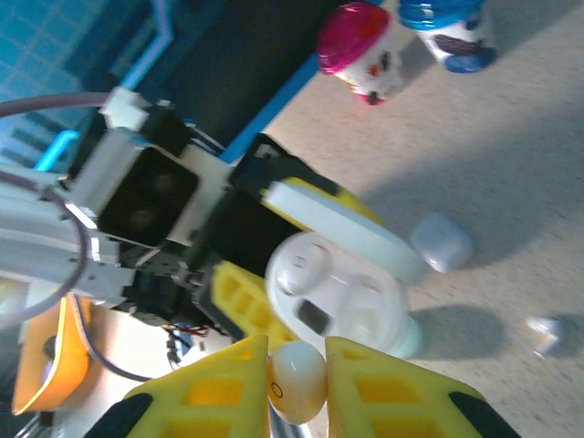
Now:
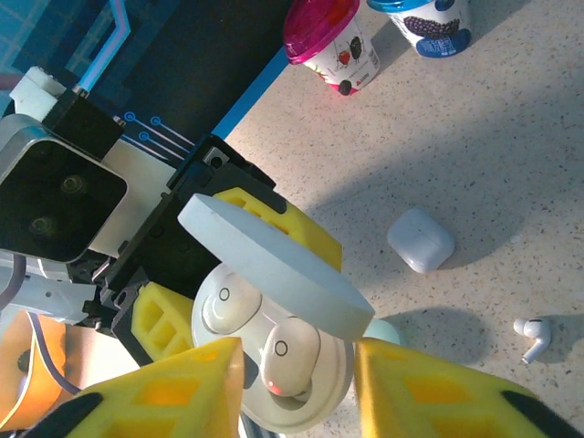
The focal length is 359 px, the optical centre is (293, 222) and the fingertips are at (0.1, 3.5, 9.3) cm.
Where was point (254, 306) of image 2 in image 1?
[326, 270]
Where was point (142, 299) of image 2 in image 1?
[219, 276]
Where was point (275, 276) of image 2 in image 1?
[361, 237]
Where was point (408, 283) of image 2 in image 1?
[429, 282]
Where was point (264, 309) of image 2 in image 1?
[331, 271]
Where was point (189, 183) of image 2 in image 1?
[251, 175]
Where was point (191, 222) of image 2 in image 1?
[281, 200]
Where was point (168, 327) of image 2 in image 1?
[245, 296]
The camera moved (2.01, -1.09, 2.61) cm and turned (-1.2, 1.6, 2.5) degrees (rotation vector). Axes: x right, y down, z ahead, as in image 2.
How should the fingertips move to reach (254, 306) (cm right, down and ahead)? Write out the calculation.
Same point in image 1: (326, 270)
Lens distortion: small
With the camera's turn undone = (326, 270) rotated by (1.2, -1.6, -2.5) degrees = (318, 261)
Parallax in x = 318 − 254 = 64 px
Pixels from centre = 318 − 293 = 25 px
Depth = (focal length × move right − pixels from centre × move ahead) / parallax = (359 × 2.01 − 25 × 2.61) / 64 = (721.59 − 65.25) / 64 = 656.34 / 64 = 10.3 cm
Right of the camera = (x − centre x) × depth / focal length = (254 − 293) × 10.3 / 359 = -1.1 cm
Down from the camera = (y − centre y) × depth / focal length = (306 − 222) × 10.3 / 359 = 2.4 cm
Offset = (right, down, depth) − fingertips = (-1.1, 2.4, 10.3) − (0.1, 3.5, 9.3) = (-1.2, -1.1, 1.0) cm
Is that point where the fingertips would close? maybe
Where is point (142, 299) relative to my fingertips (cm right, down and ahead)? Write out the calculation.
Same point in image 1: (219, 276)
Lens distortion: small
With the camera's turn undone = (219, 276) rotated by (1.2, -1.6, -2.5) degrees = (211, 272)
Parallax in x = 211 − 142 = 69 px
Pixels from centre = 211 − 293 = -82 px
Depth = (focal length × move right − pixels from centre × move ahead) / parallax = (359 × 2.01 − (-82) × 2.61) / 69 = (721.59 − (-214.02)) / 69 = 935.61 / 69 = 13.6 cm
Right of the camera = (x − centre x) × depth / focal length = (142 − 293) × 13.6 / 359 = -5.7 cm
Down from the camera = (y − centre y) × depth / focal length = (299 − 222) × 13.6 / 359 = 2.9 cm
Offset = (right, down, depth) − fingertips = (-5.7, 2.9, 13.6) − (0.1, 3.5, 9.3) = (-5.8, -0.6, 4.3) cm
Is that point where the fingertips would close? no
